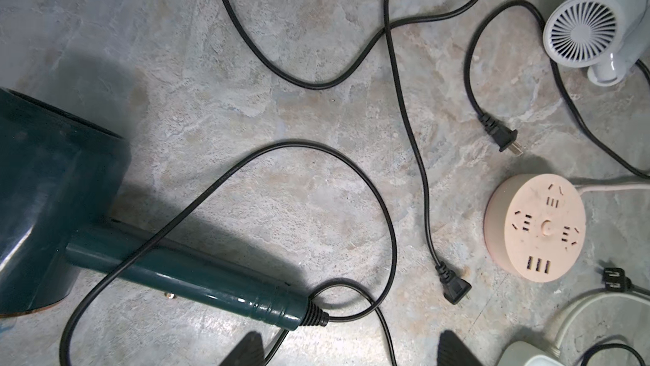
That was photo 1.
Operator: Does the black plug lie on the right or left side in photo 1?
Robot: Right
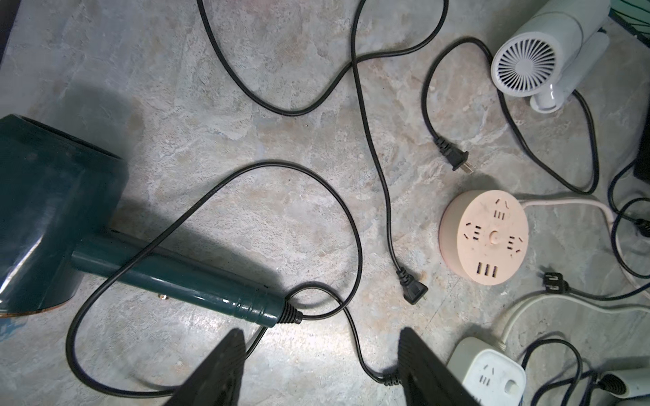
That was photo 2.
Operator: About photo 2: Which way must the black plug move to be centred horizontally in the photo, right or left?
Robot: Left
